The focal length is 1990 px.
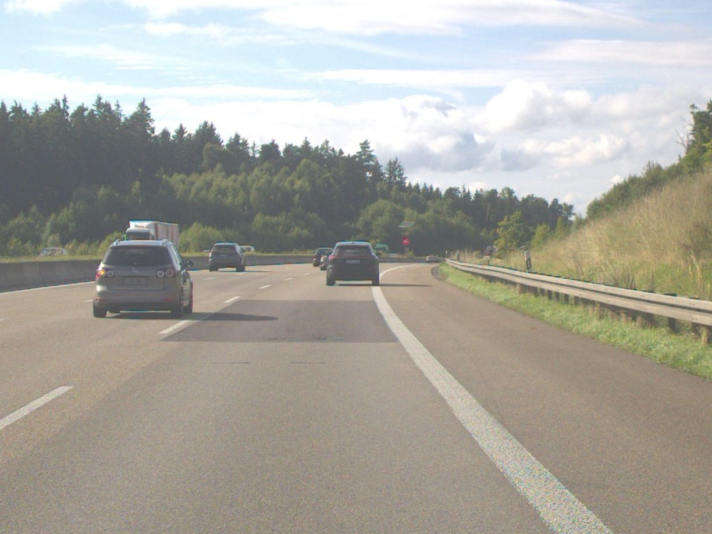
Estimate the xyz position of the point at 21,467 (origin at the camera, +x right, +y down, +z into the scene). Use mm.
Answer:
(-2248, 1338, 13376)

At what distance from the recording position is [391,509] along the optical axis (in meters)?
11.5

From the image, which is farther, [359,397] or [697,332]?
[697,332]

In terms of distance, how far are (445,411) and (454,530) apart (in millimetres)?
7564

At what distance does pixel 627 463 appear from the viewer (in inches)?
551

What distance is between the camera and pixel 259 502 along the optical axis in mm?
11699

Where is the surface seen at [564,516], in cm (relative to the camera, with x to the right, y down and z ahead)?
(115, 138, 1107)

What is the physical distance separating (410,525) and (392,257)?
2396 inches

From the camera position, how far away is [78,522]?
10872 millimetres

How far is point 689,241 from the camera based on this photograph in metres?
48.6

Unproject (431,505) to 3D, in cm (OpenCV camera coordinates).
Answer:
(44, 138, 1161)

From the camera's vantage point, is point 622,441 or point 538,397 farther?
point 538,397

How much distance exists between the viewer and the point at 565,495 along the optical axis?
12.2 metres

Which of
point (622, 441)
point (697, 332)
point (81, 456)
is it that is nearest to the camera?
point (81, 456)

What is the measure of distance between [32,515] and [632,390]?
10.5 metres

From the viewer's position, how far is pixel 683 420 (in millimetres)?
17306

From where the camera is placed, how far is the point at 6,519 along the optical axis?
10.9 meters

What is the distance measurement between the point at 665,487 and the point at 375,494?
188 cm

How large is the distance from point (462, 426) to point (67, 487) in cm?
509

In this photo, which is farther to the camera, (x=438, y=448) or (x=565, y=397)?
(x=565, y=397)

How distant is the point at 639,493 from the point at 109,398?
788 centimetres

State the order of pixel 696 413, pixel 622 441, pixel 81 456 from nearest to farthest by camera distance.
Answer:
pixel 81 456
pixel 622 441
pixel 696 413

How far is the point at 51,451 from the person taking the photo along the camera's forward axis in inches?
571
